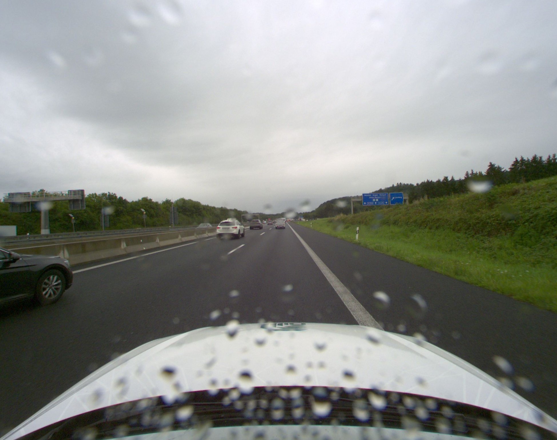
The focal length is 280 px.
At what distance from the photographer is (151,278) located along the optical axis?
741 cm

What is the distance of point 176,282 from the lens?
698 cm

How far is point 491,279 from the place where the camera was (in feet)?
21.5

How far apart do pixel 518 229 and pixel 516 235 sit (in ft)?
0.82

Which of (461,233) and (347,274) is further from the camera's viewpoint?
(461,233)

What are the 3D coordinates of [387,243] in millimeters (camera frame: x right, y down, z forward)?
(5896, 1252, 14975)

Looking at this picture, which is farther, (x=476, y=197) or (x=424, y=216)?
(x=424, y=216)

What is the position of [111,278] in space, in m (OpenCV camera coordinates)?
(-4.65, 1.60, 7.73)

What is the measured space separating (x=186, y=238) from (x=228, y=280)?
602 inches

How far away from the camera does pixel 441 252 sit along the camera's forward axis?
457 inches

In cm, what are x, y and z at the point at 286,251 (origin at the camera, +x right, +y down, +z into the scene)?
(37, 154, 1365)

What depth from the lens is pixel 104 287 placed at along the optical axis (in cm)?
655

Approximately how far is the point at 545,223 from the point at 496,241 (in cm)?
150

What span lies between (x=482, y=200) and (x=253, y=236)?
18562 mm

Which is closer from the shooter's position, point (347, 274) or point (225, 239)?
point (347, 274)

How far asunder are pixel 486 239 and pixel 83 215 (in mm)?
87568

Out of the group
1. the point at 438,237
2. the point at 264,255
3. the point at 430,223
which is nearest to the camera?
the point at 264,255

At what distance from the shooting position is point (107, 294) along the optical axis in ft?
19.4

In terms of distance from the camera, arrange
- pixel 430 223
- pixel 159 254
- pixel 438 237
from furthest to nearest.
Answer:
pixel 430 223 → pixel 438 237 → pixel 159 254

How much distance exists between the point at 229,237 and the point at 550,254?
19427mm

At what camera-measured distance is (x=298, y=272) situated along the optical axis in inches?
316

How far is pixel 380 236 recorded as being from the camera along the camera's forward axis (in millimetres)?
21224

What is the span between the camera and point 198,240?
76.0 ft
